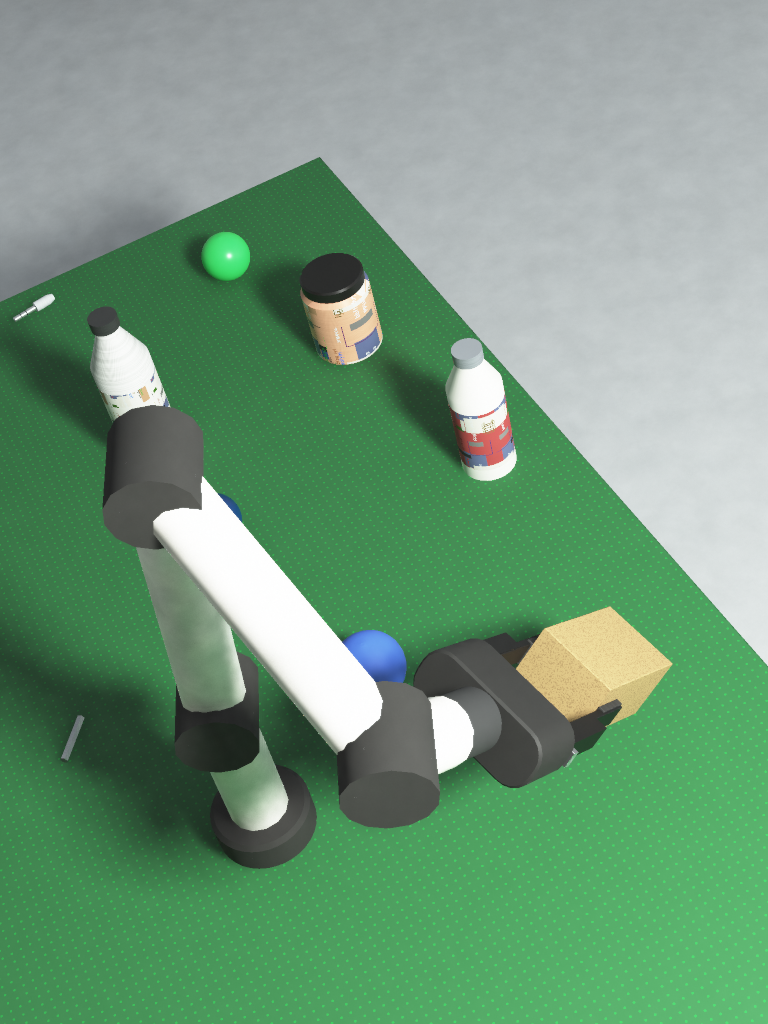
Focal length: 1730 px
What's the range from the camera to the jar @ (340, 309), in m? 1.83
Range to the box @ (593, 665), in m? 1.35
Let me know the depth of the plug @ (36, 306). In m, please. 2.05
